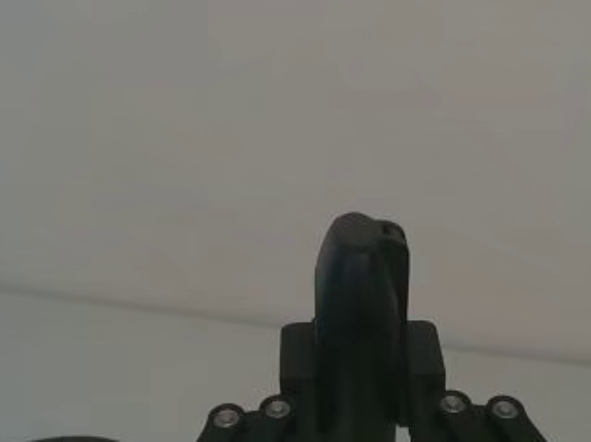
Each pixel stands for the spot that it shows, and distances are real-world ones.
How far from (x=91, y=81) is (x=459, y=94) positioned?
32.0 centimetres

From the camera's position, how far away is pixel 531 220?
0.567 m

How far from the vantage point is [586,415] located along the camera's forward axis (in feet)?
1.758

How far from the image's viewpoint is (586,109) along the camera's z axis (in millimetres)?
517

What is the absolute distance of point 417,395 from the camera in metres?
0.152

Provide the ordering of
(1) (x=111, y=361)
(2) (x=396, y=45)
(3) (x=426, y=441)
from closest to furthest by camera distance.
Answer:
(3) (x=426, y=441)
(2) (x=396, y=45)
(1) (x=111, y=361)

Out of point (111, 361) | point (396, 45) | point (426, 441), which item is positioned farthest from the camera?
point (111, 361)

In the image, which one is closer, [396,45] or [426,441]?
[426,441]

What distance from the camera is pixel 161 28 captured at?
59.8cm

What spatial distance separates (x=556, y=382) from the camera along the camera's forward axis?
573 mm

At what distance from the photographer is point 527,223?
0.569 m

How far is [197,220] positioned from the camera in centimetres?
66.7

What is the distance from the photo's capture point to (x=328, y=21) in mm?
552

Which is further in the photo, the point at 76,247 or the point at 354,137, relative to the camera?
the point at 76,247

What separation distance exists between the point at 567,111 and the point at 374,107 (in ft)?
0.480

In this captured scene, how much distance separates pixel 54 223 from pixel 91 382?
0.181m

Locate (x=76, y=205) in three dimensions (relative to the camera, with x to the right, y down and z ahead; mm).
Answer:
(-209, -16, 703)

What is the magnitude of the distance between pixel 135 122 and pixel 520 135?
32.9 centimetres

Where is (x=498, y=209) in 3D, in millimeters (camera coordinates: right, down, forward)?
(162, -10, 572)

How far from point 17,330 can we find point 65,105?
0.216 m

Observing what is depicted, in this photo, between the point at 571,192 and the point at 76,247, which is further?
the point at 76,247

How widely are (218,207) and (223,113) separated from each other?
89 millimetres

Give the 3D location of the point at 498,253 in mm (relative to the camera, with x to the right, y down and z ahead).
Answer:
(166, 26, 589)
